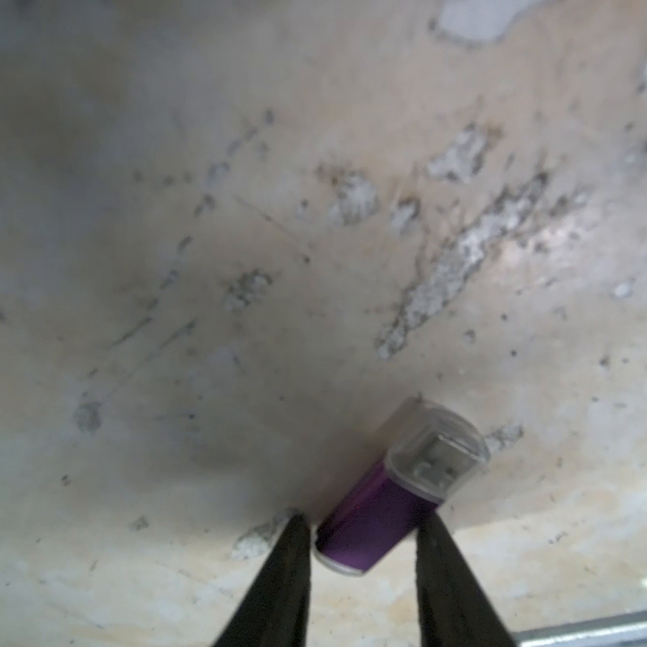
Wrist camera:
- range to the purple usb flash drive from gripper tips (metres): 0.018
